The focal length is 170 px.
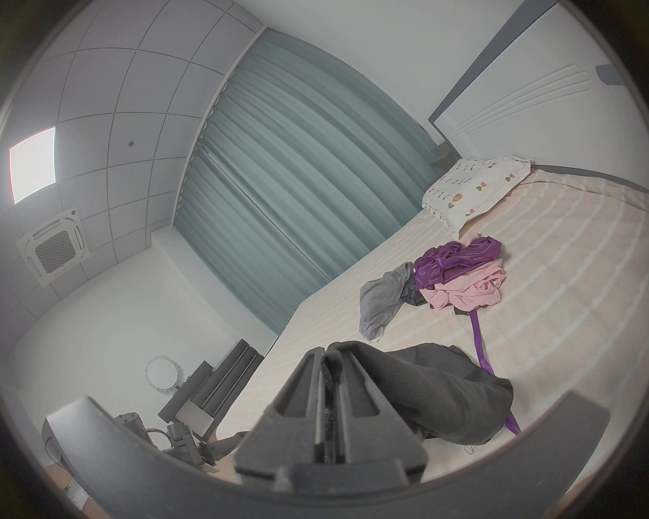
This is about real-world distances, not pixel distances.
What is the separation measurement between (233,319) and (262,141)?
255.5cm

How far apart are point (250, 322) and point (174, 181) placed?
2545mm

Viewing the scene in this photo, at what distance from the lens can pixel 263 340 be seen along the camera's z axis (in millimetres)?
2702

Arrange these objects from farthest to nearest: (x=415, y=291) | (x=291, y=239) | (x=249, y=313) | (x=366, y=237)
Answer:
(x=249, y=313) > (x=291, y=239) > (x=366, y=237) > (x=415, y=291)

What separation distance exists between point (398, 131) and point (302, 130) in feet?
2.841

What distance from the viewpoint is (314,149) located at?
1469 millimetres

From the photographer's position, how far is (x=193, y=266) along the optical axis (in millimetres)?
2533

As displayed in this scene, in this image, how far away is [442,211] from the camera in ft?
2.338

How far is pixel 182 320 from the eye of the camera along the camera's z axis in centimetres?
223.4

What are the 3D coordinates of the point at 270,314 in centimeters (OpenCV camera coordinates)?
(-85.0, 88.0, 268.7)

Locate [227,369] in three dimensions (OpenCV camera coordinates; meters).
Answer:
(-1.380, 1.575, 2.059)

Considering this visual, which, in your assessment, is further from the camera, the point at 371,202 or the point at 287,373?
the point at 371,202

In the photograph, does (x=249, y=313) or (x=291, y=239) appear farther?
(x=249, y=313)

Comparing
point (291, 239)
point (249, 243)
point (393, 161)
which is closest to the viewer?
point (393, 161)

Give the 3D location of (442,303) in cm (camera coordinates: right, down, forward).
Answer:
(32.6, 12.0, 41.7)

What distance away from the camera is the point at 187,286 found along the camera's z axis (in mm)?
2391

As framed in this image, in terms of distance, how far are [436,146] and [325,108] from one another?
1022mm

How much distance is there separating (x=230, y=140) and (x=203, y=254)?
189.8 cm

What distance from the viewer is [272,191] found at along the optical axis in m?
1.771

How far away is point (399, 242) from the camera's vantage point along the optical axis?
1.055 metres

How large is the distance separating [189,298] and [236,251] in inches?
52.04

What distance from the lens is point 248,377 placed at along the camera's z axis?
6.994 ft
